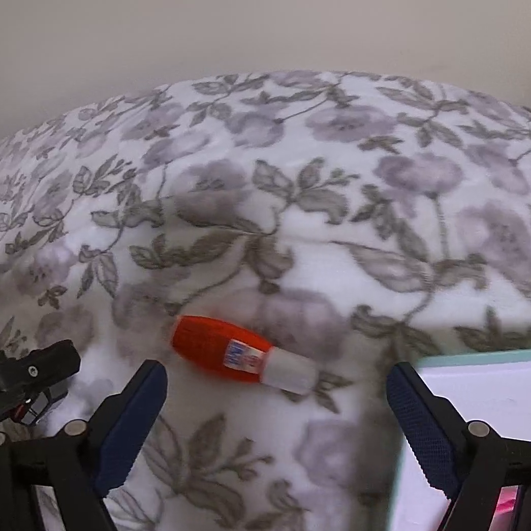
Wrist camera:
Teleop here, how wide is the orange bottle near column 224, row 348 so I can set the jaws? Around 2.5 centimeters
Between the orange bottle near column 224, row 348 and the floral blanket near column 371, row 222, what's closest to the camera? The orange bottle
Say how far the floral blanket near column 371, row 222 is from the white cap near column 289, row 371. Around 10.6 centimeters
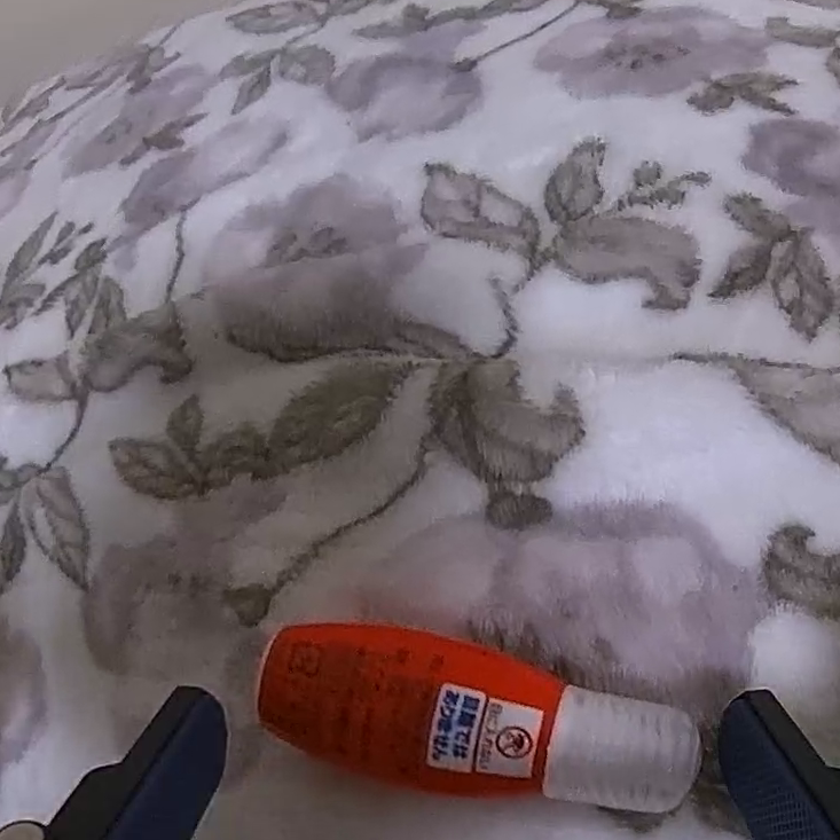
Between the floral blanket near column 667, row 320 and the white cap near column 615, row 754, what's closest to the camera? The white cap
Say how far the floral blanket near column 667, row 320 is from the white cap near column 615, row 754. Around 9.3 centimeters
